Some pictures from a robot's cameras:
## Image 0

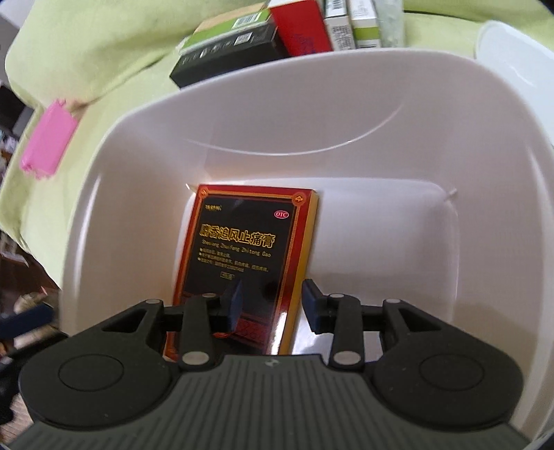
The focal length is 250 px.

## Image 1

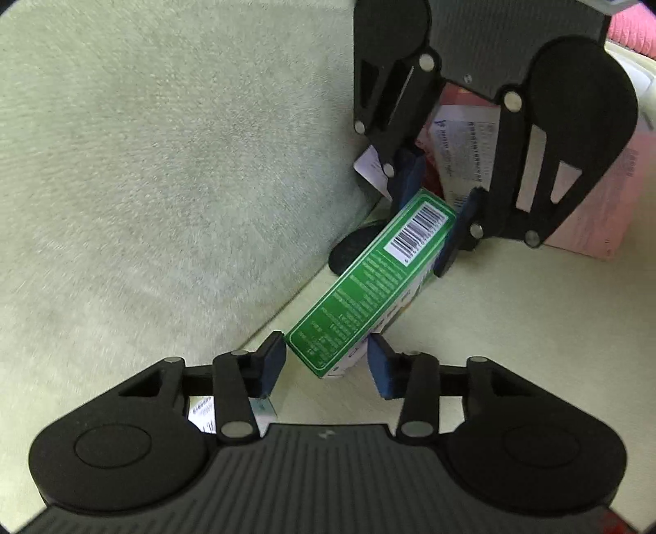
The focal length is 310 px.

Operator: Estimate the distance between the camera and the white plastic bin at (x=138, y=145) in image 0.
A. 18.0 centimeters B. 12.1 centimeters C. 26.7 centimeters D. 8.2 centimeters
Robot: A
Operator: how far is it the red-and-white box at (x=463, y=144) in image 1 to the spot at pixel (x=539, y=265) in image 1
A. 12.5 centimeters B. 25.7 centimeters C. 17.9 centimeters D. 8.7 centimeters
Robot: D
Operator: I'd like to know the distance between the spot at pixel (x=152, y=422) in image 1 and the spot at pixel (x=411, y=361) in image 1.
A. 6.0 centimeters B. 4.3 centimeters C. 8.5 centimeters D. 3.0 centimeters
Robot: C
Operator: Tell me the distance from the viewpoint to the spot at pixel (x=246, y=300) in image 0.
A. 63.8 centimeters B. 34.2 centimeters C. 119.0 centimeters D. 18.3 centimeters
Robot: D
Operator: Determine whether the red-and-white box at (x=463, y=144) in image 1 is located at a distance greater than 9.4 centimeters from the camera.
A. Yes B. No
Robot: A
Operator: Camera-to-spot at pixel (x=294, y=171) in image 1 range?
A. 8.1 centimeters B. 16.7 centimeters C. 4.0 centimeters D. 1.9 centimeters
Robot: B
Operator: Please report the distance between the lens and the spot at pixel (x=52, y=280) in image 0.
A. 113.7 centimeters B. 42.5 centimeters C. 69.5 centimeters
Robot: B
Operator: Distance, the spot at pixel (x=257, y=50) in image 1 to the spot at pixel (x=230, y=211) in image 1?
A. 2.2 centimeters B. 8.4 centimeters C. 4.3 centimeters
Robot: B
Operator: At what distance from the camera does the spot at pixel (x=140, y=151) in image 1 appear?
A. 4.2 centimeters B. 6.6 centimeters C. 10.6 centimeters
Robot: C
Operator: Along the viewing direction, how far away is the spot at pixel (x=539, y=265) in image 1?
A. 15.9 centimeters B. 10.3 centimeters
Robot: A
